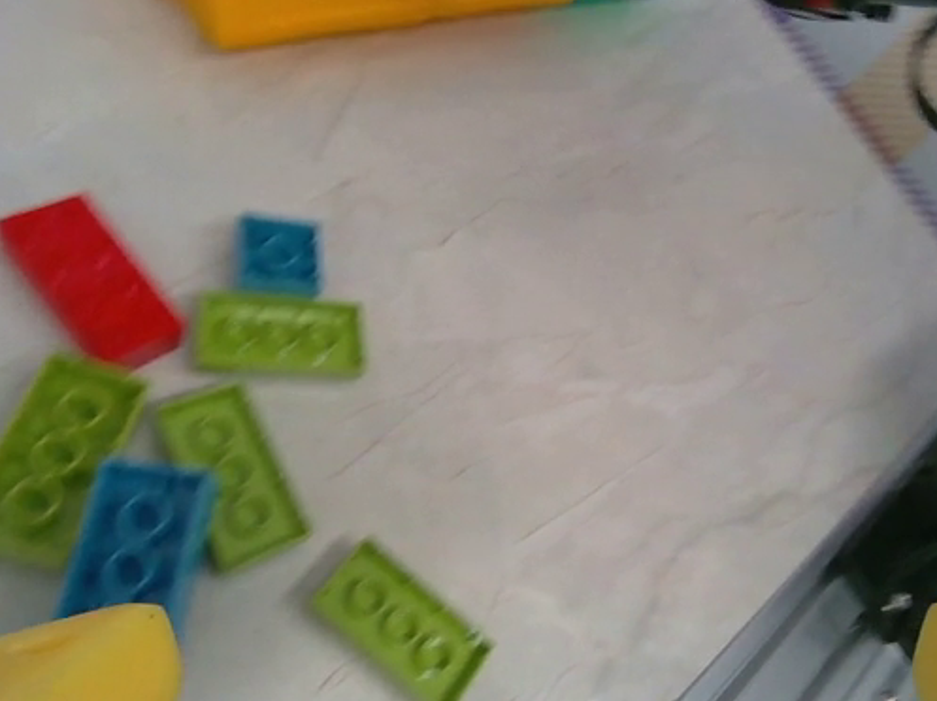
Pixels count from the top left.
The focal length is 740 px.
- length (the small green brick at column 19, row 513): 6.3 cm
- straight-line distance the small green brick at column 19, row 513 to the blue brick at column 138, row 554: 3.6 cm
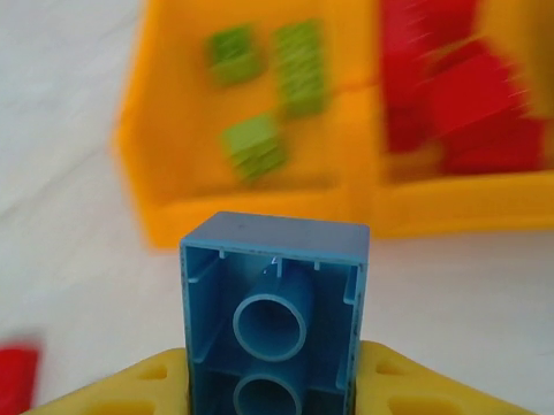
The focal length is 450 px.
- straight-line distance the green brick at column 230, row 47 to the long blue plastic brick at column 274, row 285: 27.1 cm
